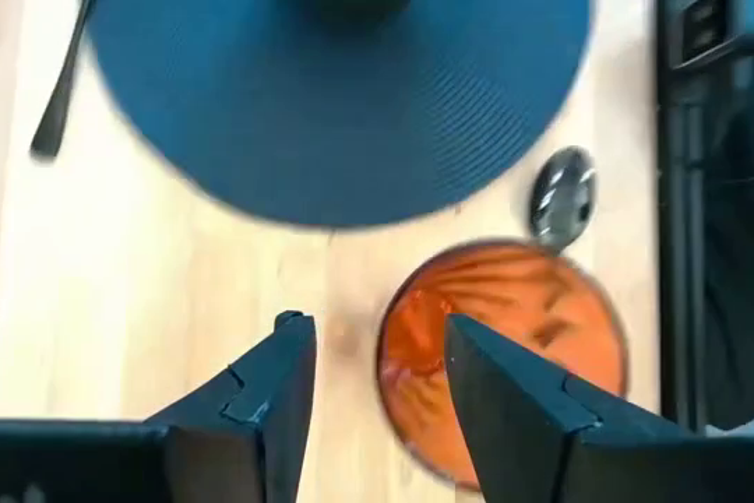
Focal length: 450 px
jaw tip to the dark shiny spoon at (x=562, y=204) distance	0.274 m
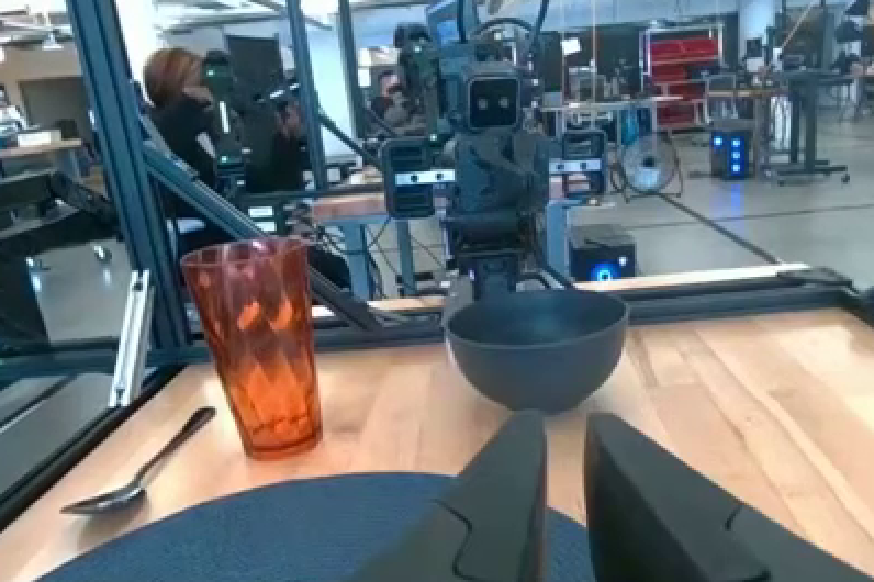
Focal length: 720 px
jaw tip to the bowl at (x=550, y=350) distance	0.416 m
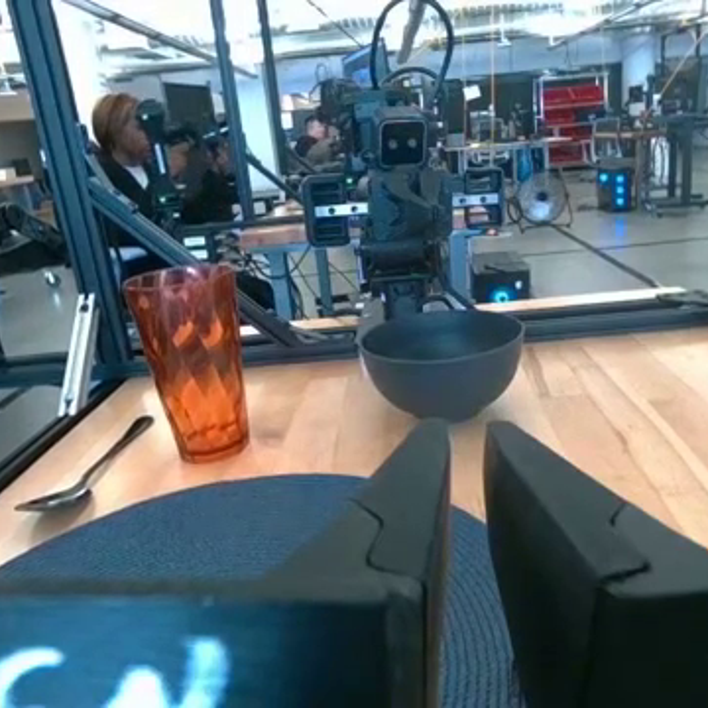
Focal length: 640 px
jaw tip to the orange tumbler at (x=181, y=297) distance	0.448 m
